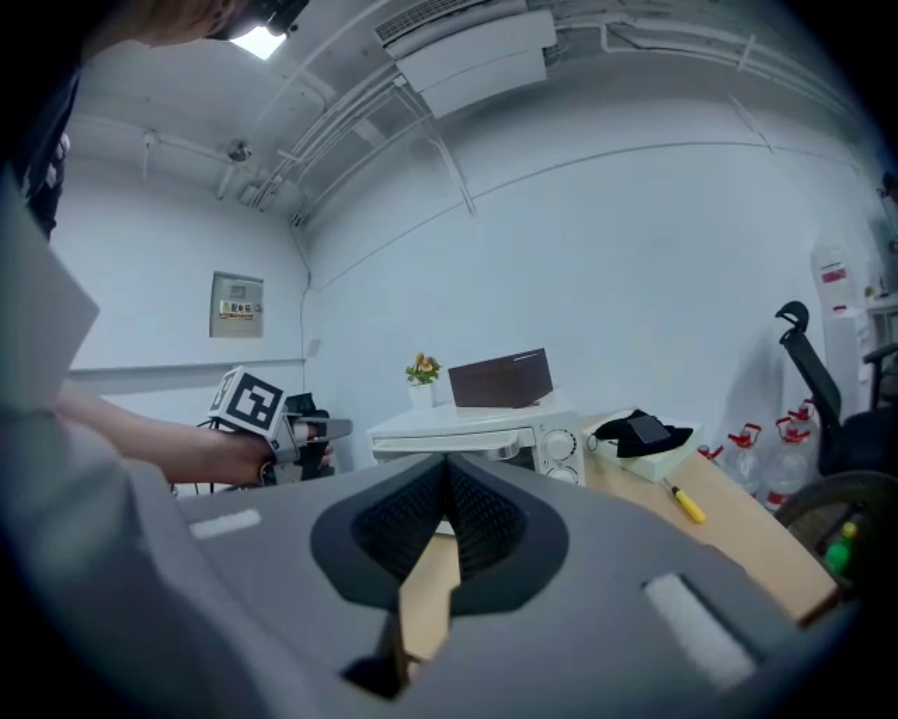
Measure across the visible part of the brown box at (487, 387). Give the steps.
Real size ≈ 22.4 cm
Endpoints: (453, 395), (549, 373)
Size in pixels = √((549 - 453)² + (395 - 373)²) = 98 px
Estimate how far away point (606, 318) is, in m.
0.896
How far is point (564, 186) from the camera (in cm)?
94.3
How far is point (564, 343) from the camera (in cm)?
98.7
